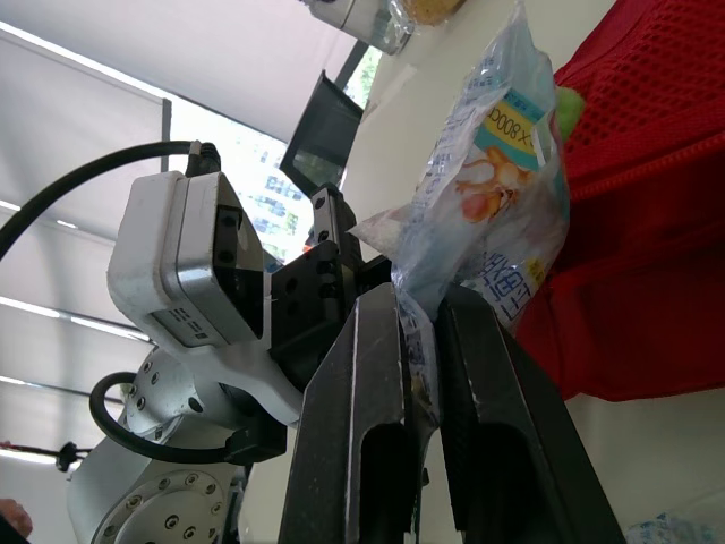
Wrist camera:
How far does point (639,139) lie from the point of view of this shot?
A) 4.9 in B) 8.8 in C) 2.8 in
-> A
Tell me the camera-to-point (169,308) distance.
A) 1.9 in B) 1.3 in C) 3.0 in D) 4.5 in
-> D
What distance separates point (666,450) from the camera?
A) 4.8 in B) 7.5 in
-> A
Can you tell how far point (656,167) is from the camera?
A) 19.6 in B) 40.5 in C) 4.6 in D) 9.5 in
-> C
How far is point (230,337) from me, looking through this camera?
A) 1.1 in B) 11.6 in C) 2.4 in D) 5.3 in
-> D
